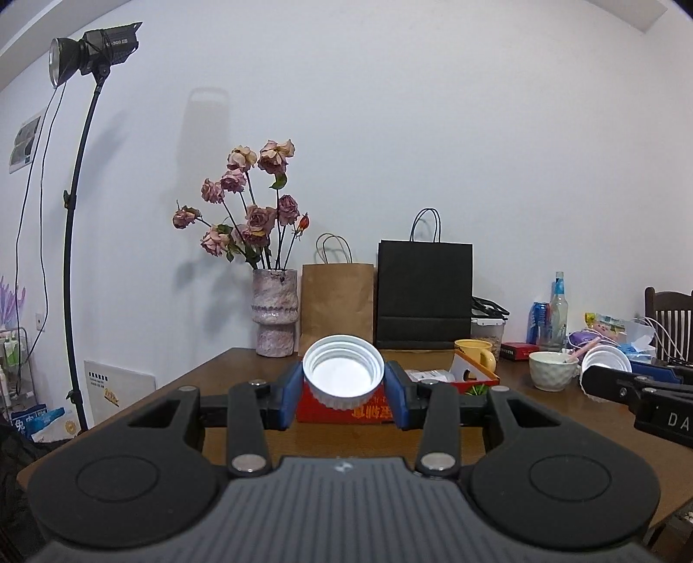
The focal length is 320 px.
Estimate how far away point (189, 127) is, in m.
0.97
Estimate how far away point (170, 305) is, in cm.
99.9
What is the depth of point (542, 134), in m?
0.89
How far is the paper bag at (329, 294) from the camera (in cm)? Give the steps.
Physical size ≈ 20.7 cm
Opposite edges: (301, 294), (373, 296)
Size in the image = sqrt((373 - 301)^2 + (296 - 294)^2) = 72 px
Distance from the camera = focal length * physical size / size in the image = 320 * 20.7 / 72 = 92.0 cm
